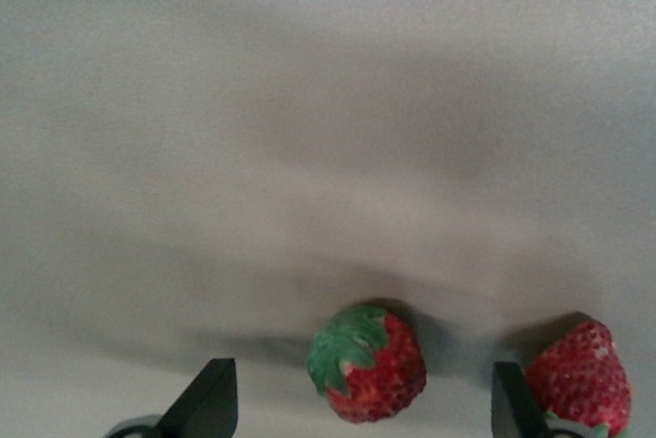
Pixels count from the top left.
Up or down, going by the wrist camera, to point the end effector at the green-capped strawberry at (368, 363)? up
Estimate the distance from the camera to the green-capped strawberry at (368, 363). approximately 5.4 in
